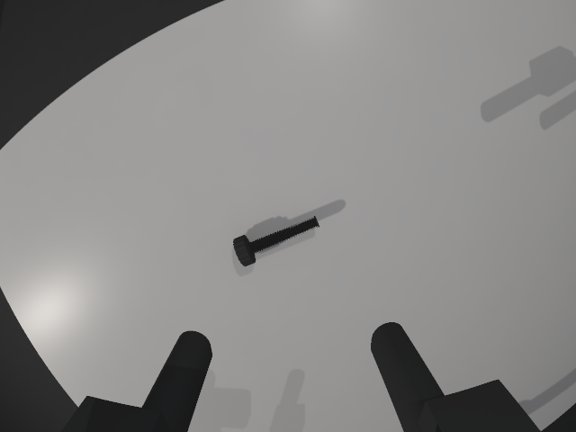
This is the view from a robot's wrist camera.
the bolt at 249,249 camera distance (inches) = 8.9
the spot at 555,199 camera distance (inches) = 9.6
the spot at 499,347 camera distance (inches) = 11.0
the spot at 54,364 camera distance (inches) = 10.7
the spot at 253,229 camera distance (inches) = 9.4
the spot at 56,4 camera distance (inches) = 31.0
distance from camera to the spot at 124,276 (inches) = 9.7
